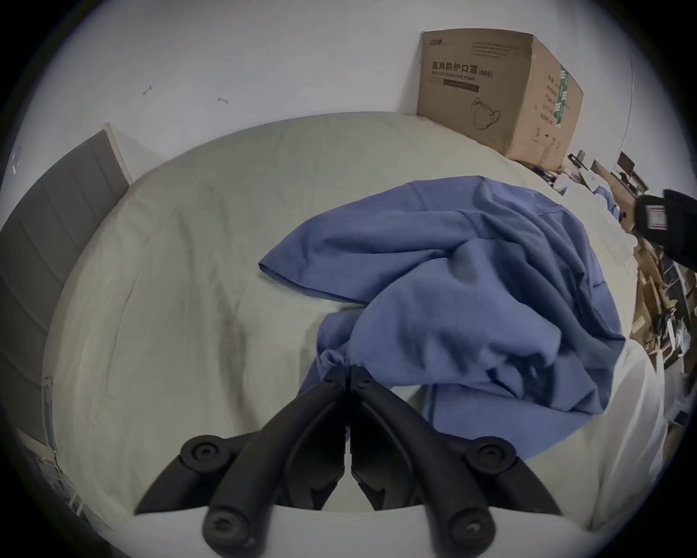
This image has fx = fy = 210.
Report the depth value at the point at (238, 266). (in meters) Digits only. 0.186
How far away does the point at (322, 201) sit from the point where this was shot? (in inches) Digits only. 9.8
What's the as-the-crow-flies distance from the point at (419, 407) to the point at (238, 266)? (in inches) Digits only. 7.7
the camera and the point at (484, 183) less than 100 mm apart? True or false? false
